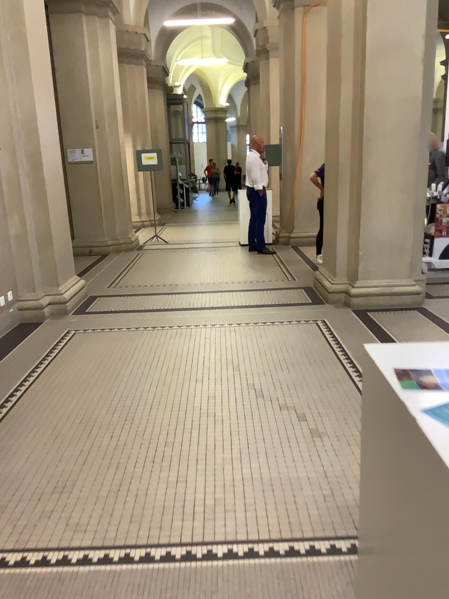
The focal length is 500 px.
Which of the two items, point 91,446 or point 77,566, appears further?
point 91,446

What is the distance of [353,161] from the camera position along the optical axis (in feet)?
15.8

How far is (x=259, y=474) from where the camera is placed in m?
2.39

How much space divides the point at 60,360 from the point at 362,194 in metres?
3.14

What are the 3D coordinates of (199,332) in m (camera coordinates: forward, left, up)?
(4.49, 0.22, -0.36)

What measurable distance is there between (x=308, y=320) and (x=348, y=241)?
0.94 meters

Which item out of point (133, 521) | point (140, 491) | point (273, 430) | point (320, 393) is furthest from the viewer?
point (320, 393)

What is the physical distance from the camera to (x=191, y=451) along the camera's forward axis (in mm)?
2602

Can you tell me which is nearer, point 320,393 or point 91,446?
point 91,446

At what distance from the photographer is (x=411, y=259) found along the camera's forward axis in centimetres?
498

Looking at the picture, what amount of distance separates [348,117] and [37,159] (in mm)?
3020

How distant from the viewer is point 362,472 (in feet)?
4.06

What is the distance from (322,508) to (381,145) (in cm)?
358

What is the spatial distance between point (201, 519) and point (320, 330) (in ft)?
8.42

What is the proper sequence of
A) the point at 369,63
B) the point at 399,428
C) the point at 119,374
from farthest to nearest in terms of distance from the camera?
the point at 369,63 → the point at 119,374 → the point at 399,428

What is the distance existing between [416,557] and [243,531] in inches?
50.3

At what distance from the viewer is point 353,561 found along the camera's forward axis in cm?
183

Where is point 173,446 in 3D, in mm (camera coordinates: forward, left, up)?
(2650, 269, -820)

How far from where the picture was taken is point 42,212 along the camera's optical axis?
4.97 metres

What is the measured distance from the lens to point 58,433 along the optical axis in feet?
9.31

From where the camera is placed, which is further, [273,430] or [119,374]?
[119,374]

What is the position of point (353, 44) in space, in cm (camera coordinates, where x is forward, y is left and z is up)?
(458, -119, 229)

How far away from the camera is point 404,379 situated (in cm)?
104
